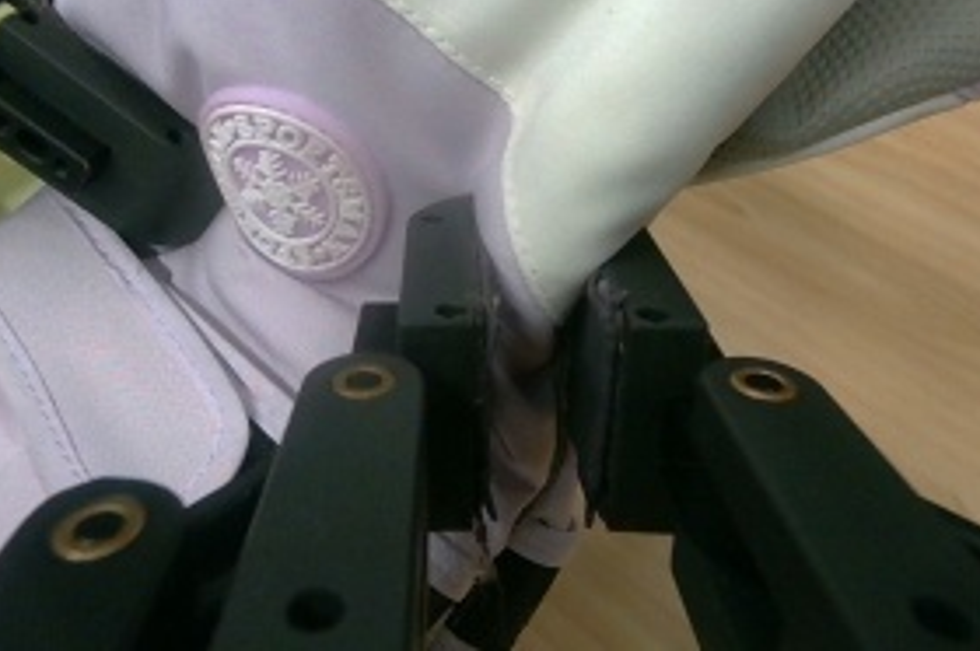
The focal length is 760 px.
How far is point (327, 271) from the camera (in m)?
0.100
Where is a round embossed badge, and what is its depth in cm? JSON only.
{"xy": [292, 169], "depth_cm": 9.6}
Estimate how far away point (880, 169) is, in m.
0.316
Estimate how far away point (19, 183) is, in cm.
36.5
